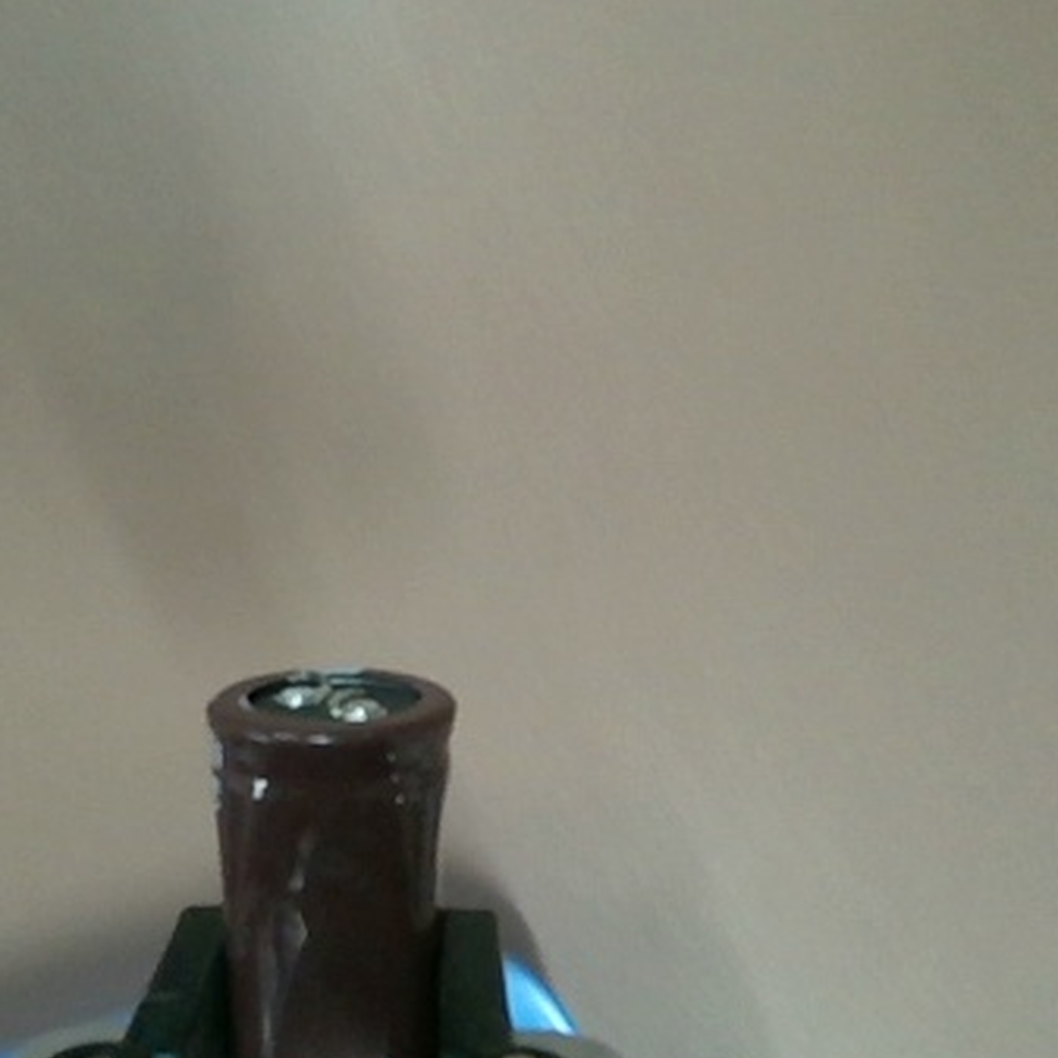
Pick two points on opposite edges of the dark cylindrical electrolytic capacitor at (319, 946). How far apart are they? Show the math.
Physical size: about 2.4 cm
Edge pixels: (230, 946), (434, 946)
Size in pixels = 434 - 230 = 204 px
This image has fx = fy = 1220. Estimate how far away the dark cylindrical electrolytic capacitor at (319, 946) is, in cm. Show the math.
Depth = focal length * physical size / size in pixels = 1220 * 2.4 / 204 = 14.4 cm
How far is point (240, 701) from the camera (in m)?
0.15
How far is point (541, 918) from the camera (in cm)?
29.2
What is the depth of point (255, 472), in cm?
28.3
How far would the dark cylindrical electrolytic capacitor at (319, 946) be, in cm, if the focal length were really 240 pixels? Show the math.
Depth = focal length * physical size / size in pixels = 240 * 2.4 / 204 = 2.8 cm
